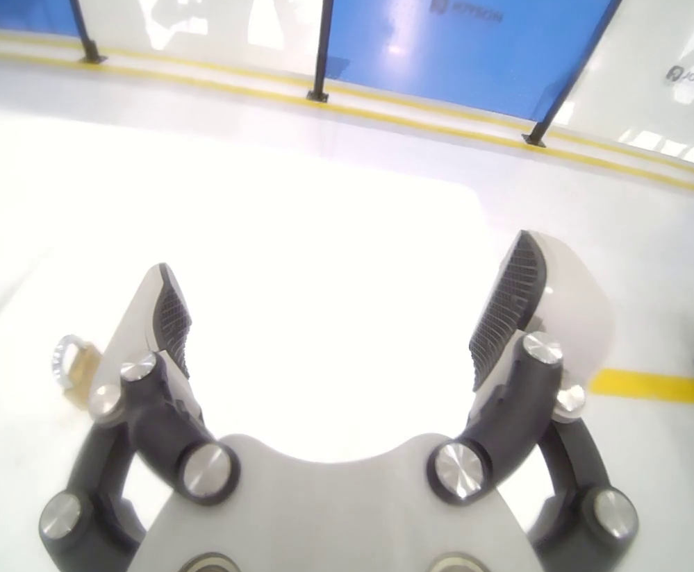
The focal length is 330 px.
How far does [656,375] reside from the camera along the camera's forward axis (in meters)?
1.151

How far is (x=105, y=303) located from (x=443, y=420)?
339 mm

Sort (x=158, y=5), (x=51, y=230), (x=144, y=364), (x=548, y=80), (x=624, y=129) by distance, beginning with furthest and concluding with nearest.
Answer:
(x=624, y=129), (x=548, y=80), (x=158, y=5), (x=51, y=230), (x=144, y=364)

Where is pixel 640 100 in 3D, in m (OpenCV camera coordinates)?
(1.825, -1.136, 1.865)

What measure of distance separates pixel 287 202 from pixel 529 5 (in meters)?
2.023

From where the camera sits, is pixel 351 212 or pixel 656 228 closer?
pixel 351 212

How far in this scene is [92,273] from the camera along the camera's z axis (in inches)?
13.34

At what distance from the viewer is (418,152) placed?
1821 mm

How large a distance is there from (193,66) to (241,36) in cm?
38.1

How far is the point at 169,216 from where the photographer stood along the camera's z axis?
40.3cm

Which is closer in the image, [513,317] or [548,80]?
[513,317]

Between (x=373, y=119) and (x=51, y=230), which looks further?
(x=373, y=119)

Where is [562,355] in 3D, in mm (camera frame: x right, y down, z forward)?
(48, 16, 76)

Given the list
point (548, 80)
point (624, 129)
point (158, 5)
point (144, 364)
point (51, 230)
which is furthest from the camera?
point (624, 129)

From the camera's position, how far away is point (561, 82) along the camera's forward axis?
5.991ft

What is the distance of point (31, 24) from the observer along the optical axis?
1.704 m

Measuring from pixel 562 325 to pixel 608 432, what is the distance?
49.56 inches

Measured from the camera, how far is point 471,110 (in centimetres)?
202.5

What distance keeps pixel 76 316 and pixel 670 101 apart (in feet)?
9.788

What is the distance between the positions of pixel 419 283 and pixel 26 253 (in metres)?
0.439

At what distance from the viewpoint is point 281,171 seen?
0.489 m

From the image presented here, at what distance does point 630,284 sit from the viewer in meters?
1.436

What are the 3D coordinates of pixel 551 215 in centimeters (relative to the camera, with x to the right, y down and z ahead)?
(104.9, -35.6, 167.1)
